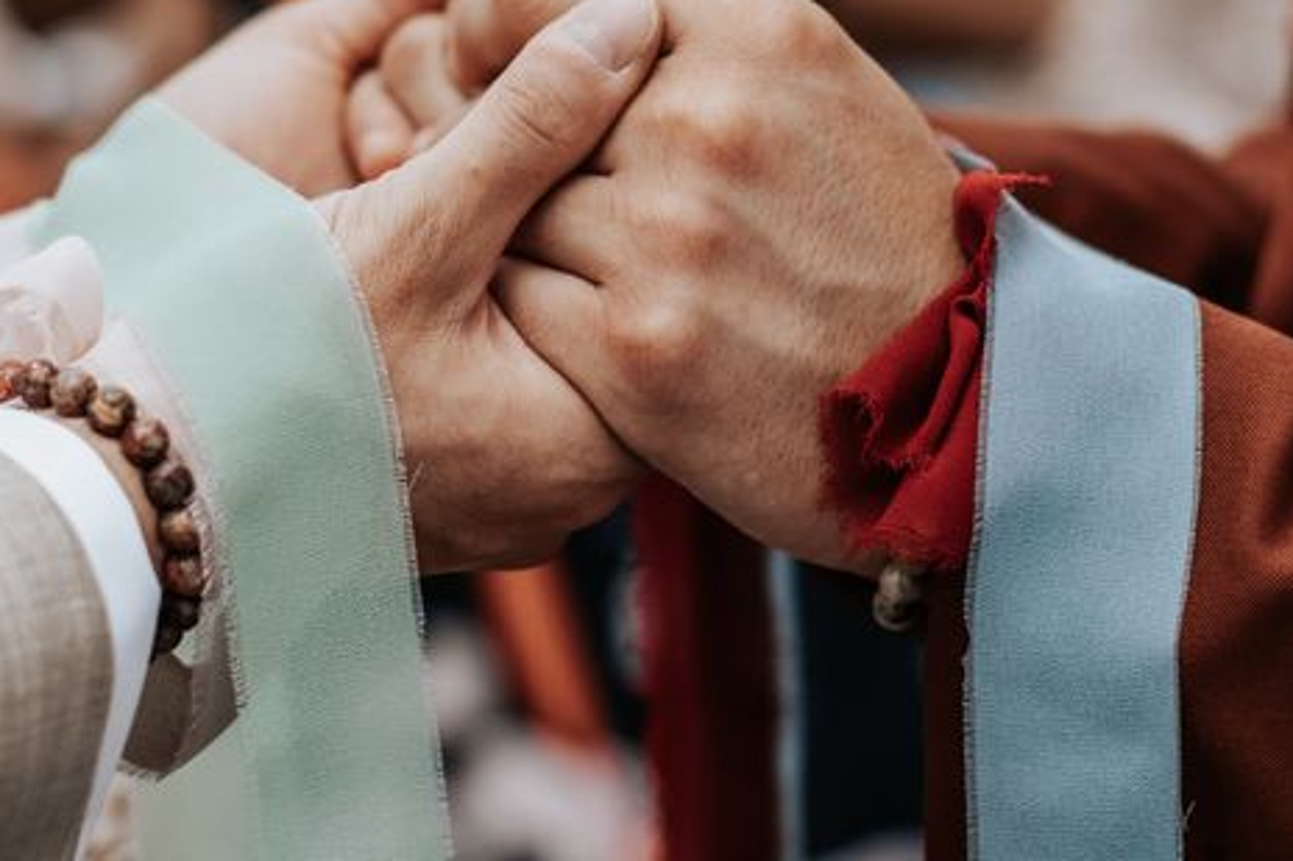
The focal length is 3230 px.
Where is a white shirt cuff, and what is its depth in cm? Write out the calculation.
Location: (101, 553)
Endpoints: (45, 419), (96, 820)
Size in the image = √((96 − 45)² + (820 − 419)²) = 404 px
Physical size ≈ 7.0 cm
Distance from the camera = focal length × physical size ÷ size in the image = 3230 × 7.0 ÷ 404 = 56.0 cm
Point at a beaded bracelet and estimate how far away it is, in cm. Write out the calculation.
Location: (140, 455)
Endpoints: (43, 360), (204, 589)
Size in the image = √((204 − 43)² + (589 − 360)²) = 280 px
Physical size ≈ 4.9 cm
Distance from the camera = focal length × physical size ÷ size in the image = 3230 × 4.9 ÷ 280 = 56.5 cm
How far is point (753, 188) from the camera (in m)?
0.62
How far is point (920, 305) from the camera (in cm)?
62.6
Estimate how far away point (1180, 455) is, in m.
0.59
